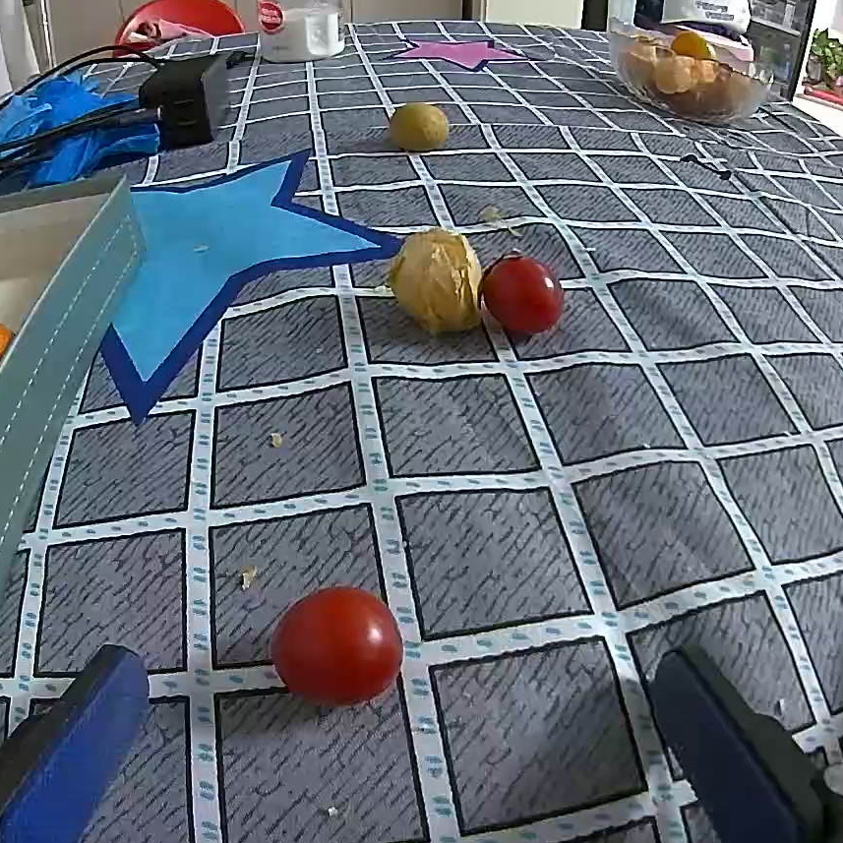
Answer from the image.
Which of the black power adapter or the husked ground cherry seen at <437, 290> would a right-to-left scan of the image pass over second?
the black power adapter

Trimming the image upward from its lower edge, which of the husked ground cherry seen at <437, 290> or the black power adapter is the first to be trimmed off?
the husked ground cherry

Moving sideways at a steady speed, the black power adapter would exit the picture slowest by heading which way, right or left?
right

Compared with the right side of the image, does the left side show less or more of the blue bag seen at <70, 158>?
more

